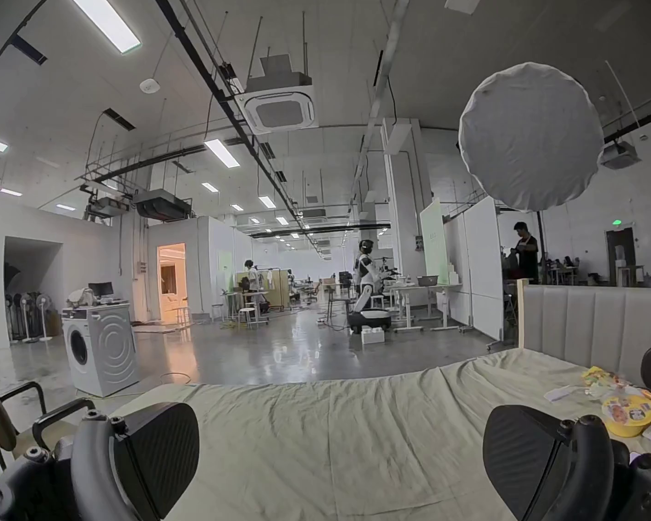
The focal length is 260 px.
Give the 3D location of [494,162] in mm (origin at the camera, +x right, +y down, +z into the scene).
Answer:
(876, -536, 1124)

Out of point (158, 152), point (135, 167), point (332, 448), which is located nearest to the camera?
point (332, 448)

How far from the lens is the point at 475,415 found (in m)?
0.628

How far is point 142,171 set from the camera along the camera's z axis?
635.6 centimetres

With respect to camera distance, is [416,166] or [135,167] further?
[416,166]

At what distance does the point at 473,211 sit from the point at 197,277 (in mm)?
6836

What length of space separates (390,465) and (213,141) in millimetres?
4742

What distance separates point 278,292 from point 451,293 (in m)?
4.781

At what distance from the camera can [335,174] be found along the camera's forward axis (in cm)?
847.5

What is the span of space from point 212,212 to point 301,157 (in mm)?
3316

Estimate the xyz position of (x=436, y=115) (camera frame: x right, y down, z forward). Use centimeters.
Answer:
(286.2, -391.4, 586.1)

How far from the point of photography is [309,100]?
3.022 metres

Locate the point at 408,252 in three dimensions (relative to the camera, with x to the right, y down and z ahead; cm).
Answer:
(196.9, -21.8, 602.5)

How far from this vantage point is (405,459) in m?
0.501

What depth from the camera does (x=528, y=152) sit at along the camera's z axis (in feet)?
3.269

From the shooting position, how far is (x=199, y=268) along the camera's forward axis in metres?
6.872

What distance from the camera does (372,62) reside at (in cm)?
426.0

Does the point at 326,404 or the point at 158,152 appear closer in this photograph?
the point at 326,404

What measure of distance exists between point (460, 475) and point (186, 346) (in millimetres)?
4646

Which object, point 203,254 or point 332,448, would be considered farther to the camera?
point 203,254

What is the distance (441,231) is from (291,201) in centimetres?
547.9

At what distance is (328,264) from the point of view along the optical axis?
24.966 feet

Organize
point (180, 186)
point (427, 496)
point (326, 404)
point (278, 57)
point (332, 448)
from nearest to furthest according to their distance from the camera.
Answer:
point (427, 496), point (332, 448), point (326, 404), point (278, 57), point (180, 186)
